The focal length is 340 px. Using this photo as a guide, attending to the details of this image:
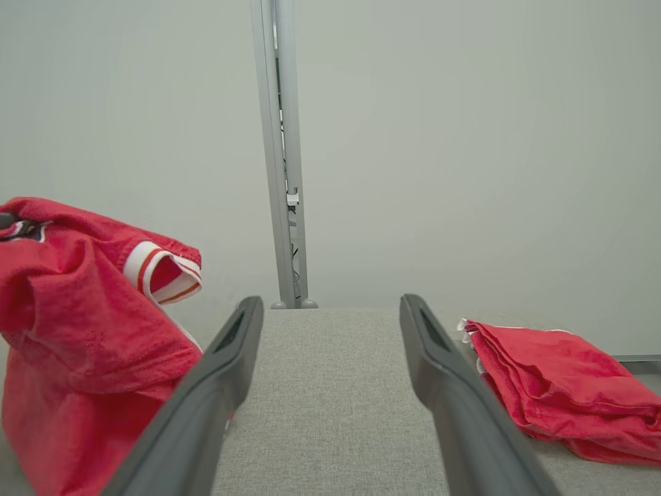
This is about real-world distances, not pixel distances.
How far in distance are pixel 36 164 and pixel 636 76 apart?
3.933 feet

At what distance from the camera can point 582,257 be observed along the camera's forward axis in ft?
2.463

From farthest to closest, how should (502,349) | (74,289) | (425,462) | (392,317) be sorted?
(392,317) → (502,349) → (425,462) → (74,289)

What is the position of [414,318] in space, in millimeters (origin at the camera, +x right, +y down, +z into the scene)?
(23, 19, 94)

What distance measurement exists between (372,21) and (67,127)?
0.625m

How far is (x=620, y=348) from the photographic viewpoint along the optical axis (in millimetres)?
827

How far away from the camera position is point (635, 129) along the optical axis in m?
0.658

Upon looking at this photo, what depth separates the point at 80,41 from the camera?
1.978 ft

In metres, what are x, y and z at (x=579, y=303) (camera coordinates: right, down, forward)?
(0.581, 0.130, 0.789)

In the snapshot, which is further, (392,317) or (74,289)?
(392,317)

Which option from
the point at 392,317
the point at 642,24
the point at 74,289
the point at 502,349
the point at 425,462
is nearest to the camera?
the point at 74,289

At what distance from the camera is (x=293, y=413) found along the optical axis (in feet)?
0.947

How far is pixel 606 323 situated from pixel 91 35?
1.262 metres

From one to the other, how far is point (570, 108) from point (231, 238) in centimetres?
73.3

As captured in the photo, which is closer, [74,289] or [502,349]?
[74,289]

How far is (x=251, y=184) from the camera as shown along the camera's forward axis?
0.704m

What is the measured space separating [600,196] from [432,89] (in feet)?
1.389

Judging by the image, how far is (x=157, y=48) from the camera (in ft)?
2.019

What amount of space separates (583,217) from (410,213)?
0.370 m

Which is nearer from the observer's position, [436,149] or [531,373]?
[531,373]

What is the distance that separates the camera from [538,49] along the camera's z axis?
62.1cm

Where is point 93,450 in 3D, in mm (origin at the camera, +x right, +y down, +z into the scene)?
(-151, 129, 209)

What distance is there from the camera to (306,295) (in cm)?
80.3
